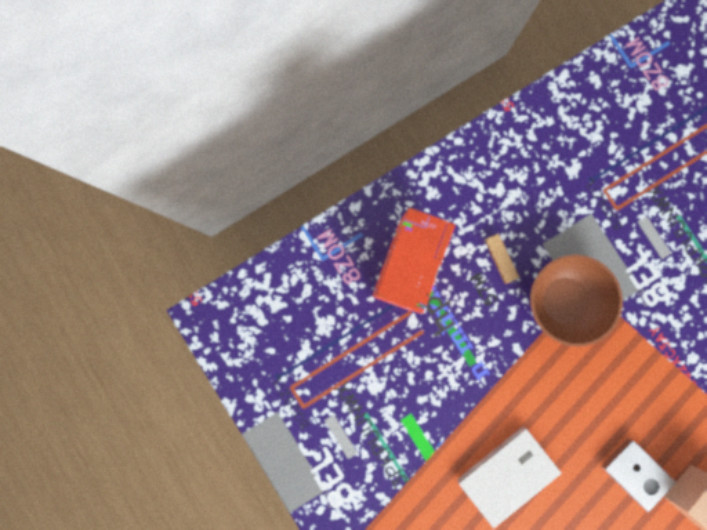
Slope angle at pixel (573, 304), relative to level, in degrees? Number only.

0

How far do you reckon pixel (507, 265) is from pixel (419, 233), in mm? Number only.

155

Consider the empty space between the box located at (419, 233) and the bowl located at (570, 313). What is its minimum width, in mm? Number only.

104

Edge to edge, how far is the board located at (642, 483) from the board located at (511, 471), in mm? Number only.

45

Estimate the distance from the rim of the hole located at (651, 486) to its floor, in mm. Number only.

8

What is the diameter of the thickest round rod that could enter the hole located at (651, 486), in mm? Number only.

17

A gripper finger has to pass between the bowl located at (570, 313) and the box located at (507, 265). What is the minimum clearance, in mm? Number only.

18

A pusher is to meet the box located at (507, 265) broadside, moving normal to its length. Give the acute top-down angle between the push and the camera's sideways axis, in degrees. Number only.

24

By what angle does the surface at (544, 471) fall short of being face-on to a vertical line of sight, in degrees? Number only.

0

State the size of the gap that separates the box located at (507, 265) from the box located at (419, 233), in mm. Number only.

51

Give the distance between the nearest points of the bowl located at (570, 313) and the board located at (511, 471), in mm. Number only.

96

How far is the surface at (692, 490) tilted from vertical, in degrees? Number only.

0

